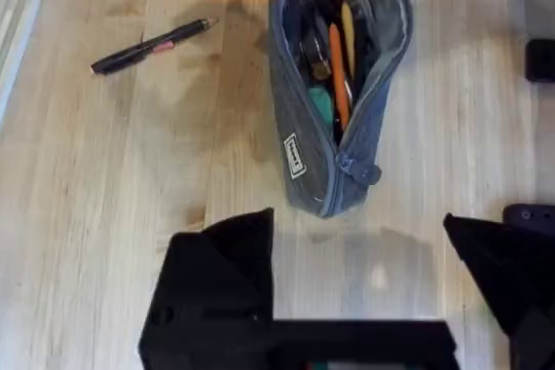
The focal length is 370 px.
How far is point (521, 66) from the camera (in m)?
0.388
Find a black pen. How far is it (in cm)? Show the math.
Location: (151, 46)
Edge pixels: (94, 72), (211, 21)
Size in the image = sqrt((211 - 94)^2 + (72 - 21)^2) = 128 px
Physical size: about 13.8 cm
Depth = focal length * physical size / size in the image = 370 * 13.8 / 128 = 39.9 cm
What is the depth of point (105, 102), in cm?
40.2
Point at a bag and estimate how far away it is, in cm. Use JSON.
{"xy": [335, 103], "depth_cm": 35.5}
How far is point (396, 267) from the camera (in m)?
0.356
